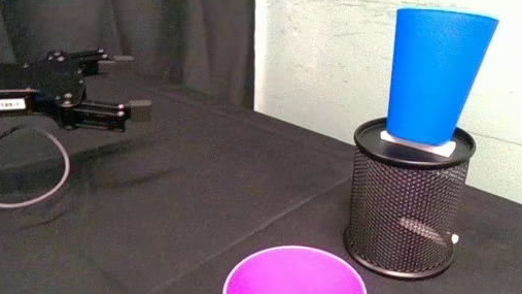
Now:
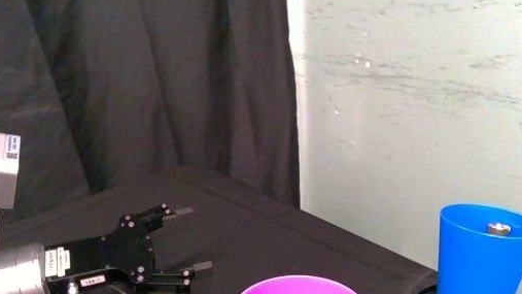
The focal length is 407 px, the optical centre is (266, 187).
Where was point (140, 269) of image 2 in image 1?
[67, 95]
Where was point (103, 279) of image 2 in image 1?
[23, 104]
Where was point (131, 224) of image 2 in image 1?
[60, 58]
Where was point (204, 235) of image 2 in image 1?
[148, 124]
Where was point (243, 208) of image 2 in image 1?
[192, 107]
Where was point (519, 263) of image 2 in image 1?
[476, 49]
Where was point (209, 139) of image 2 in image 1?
[160, 50]
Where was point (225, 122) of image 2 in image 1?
[179, 34]
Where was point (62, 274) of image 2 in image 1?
out of view
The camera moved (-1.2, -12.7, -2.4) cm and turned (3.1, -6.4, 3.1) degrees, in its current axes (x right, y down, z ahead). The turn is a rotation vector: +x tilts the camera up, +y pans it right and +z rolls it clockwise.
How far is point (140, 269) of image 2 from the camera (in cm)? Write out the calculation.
Match in image 1: (67, 95)
Lens distortion: small
Without the rotation = (67, 95) rotated by (-3.1, 6.4, -3.1) degrees = (118, 131)
Shift in y = 131 − 269 = -138 px
Pixels from centre = 131 − 187 = -56 px
Depth = (focal length × move down − pixels from centre × move ahead) ÷ shift = (407 × (-12.7) − (-56) × (-2.4)) ÷ (-138) = (-5168.9 − 134.4) ÷ (-138) = -5303.3 ÷ (-138) = 38.4 cm
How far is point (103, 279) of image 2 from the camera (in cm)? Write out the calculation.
Match in image 1: (23, 104)
Lens distortion: small
Without the rotation = (23, 104) rotated by (-3.1, 6.4, -3.1) degrees = (80, 142)
Shift in y = 142 − 279 = -137 px
Pixels from centre = 142 − 187 = -45 px
Depth = (focal length × move down − pixels from centre × move ahead) ÷ shift = (407 × (-12.7) − (-45) × (-2.4)) ÷ (-137) = (-5168.9 − 108) ÷ (-137) = -5276.9 ÷ (-137) = 38.5 cm
